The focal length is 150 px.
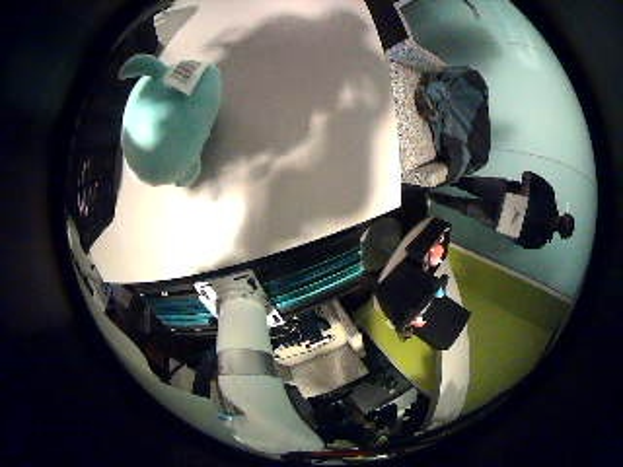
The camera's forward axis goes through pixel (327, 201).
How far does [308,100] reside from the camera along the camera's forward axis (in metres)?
0.180

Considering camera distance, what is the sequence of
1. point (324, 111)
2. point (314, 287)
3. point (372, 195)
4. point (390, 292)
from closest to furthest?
point (324, 111)
point (372, 195)
point (314, 287)
point (390, 292)

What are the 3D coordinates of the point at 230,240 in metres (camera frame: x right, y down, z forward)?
(-0.138, 0.060, 0.172)

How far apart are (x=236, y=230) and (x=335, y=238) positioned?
0.194 m

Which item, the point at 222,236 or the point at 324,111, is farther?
the point at 324,111

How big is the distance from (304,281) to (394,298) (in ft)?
2.253

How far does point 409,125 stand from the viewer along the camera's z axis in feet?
2.283

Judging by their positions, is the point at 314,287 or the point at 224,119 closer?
the point at 224,119

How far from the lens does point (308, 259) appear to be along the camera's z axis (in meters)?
0.285

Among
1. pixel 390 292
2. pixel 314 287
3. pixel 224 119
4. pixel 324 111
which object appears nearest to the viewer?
pixel 224 119

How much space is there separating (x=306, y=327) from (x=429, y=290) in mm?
621

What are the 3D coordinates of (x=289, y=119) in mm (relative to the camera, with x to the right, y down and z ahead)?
(-55, -103, 175)

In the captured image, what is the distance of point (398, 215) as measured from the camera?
1.507 metres

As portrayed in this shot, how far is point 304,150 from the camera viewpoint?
194 mm

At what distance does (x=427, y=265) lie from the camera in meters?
0.939

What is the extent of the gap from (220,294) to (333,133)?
1.164 feet

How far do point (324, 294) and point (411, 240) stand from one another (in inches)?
30.75

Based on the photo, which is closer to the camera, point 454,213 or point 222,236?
point 222,236

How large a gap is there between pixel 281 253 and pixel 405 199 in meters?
1.582

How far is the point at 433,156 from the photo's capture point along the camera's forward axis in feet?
2.783

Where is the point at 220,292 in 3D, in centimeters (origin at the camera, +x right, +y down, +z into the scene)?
(-20.8, 18.3, 20.1)

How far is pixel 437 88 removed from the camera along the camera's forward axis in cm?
58.5

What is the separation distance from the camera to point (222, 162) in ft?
0.498
